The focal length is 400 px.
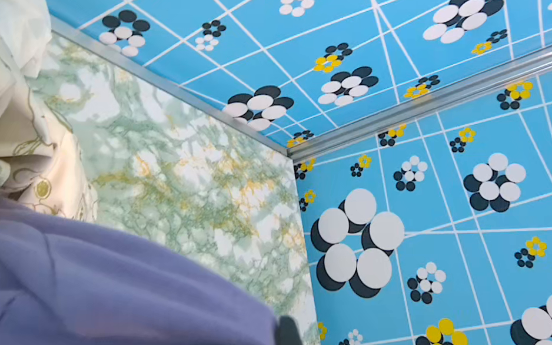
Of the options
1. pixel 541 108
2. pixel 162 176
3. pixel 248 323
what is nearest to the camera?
pixel 248 323

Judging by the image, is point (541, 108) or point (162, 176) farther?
point (541, 108)

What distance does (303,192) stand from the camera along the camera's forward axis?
1031 mm

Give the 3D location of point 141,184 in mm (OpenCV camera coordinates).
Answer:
(-186, 12, 554)

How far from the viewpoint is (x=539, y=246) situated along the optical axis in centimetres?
76.0

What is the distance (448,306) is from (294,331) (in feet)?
2.716

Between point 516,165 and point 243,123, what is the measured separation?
22.09 inches

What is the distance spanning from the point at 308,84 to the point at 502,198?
0.435m

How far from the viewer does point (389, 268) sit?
2.924ft

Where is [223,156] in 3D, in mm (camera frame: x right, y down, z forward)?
(-96, -33, 747)

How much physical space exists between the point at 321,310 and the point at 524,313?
39.5 cm

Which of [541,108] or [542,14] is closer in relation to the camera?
[542,14]

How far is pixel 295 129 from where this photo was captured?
3.103ft

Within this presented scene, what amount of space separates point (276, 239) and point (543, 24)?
24.91 inches

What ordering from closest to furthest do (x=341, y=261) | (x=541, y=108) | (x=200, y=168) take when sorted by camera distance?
(x=200, y=168), (x=541, y=108), (x=341, y=261)

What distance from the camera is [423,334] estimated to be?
2.746 ft

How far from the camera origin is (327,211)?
3.241 ft

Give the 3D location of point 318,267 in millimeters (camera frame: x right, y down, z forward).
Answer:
(101, 201, 973)

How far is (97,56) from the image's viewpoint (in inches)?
20.98

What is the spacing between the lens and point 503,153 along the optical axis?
2.670 ft

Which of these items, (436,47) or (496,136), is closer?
(436,47)

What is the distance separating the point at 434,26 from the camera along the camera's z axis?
2.190 ft

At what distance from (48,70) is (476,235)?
31.30 inches
